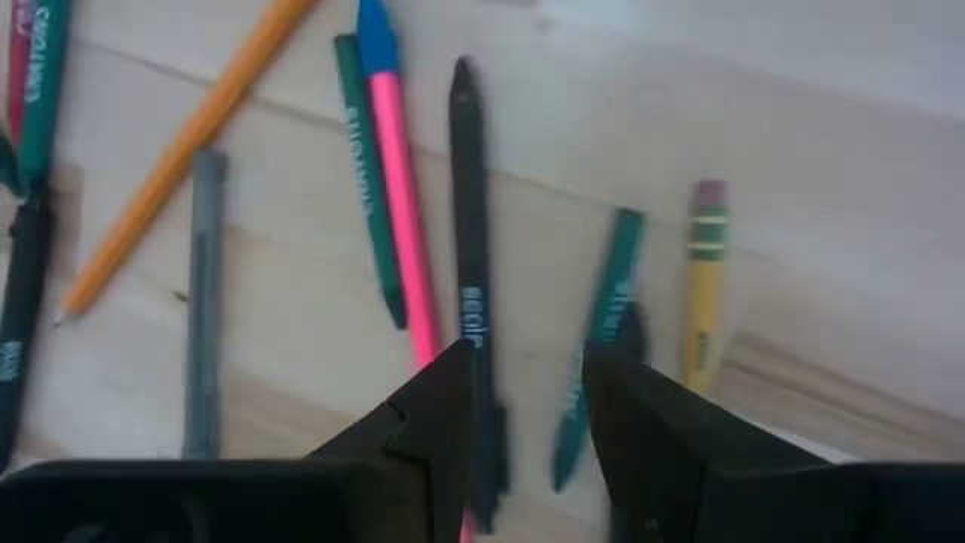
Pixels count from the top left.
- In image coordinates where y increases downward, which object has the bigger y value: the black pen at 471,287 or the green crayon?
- the black pen
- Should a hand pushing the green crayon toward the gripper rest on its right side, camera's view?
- no
